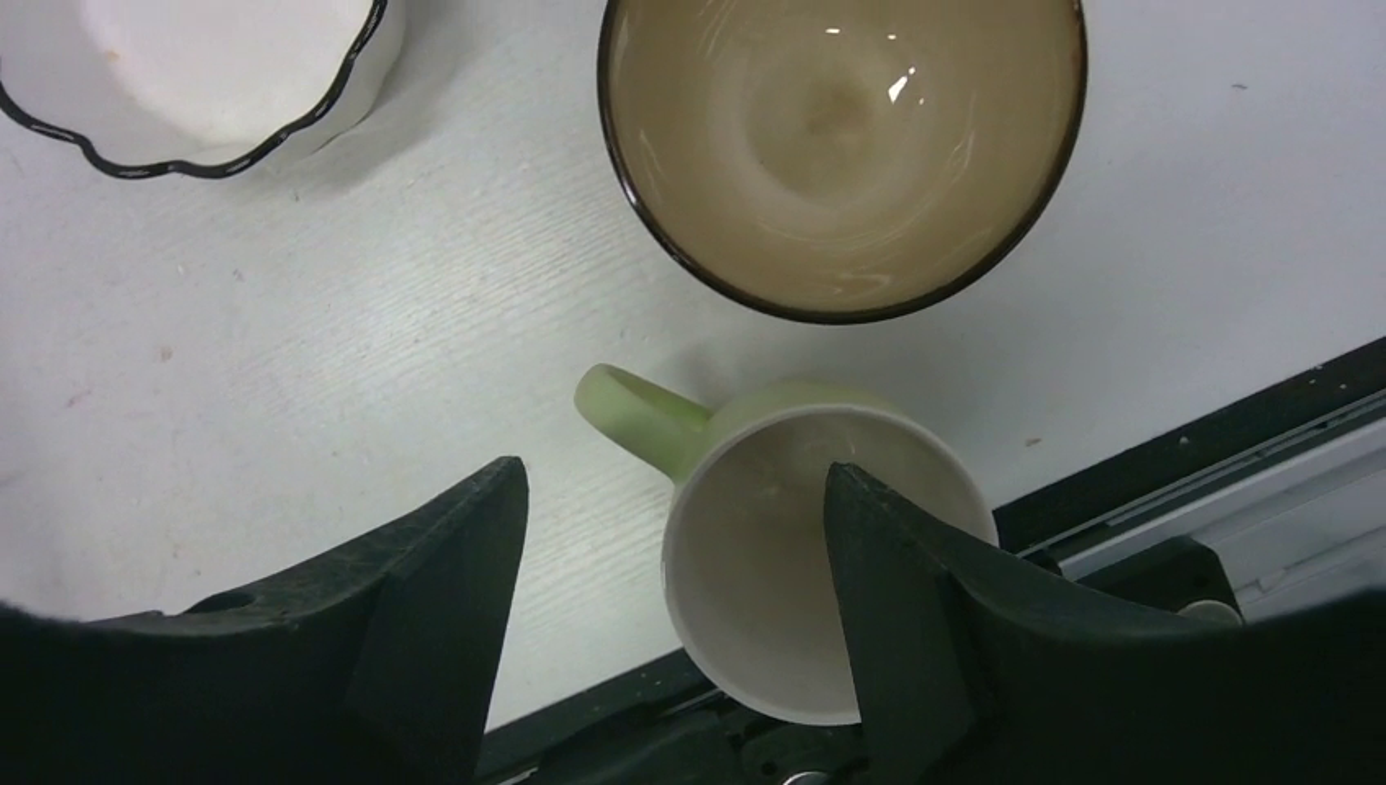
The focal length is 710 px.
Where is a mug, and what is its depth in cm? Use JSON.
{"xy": [791, 658], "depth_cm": 18.5}
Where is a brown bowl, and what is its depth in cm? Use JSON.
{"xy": [839, 131], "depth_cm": 24.1}
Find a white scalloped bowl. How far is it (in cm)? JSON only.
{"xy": [185, 85], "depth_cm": 24.9}
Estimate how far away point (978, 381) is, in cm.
26.3
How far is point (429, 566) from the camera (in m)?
0.093
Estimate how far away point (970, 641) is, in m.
0.075
